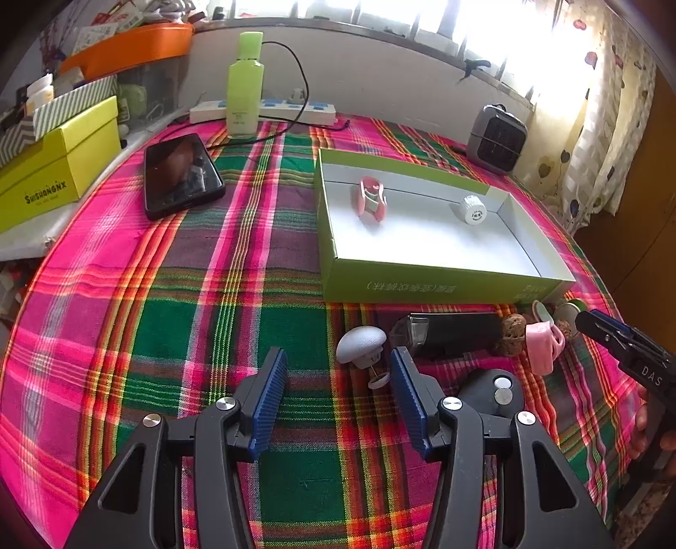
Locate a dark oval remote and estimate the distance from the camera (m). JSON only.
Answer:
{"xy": [494, 388], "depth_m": 0.118}

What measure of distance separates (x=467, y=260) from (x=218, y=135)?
35.6 cm

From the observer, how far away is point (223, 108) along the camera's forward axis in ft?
1.080

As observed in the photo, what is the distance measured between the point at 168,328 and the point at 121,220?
0.135 metres

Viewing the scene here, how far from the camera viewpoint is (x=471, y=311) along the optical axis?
17.1 cm

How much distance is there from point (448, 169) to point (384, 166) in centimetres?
18.8

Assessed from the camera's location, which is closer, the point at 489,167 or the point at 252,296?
the point at 252,296

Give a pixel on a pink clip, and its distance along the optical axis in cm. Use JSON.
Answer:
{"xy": [542, 344], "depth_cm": 12.3}

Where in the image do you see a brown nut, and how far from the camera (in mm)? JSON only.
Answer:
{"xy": [513, 333], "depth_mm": 135}

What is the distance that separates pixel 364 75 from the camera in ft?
1.501

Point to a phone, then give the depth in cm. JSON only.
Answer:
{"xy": [182, 173], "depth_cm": 20.2}

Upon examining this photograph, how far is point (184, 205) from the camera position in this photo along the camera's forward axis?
0.183 m

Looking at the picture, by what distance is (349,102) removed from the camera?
50.8 cm

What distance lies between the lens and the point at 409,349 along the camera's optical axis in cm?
12.1

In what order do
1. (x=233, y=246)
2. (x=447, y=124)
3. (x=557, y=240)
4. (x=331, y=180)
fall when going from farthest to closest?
1. (x=447, y=124)
2. (x=557, y=240)
3. (x=331, y=180)
4. (x=233, y=246)

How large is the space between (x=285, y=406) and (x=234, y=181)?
20.4cm

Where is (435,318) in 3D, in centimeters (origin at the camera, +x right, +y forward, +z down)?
(5.0, 12.6, 1.6)

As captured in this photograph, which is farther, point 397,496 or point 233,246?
point 233,246

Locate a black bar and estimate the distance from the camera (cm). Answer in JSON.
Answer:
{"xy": [452, 333], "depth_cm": 12.5}

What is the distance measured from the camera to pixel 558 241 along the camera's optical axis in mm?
307

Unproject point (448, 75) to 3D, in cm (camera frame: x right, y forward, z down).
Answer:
(27.8, 44.8, -53.3)

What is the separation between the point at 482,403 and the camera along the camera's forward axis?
113 millimetres
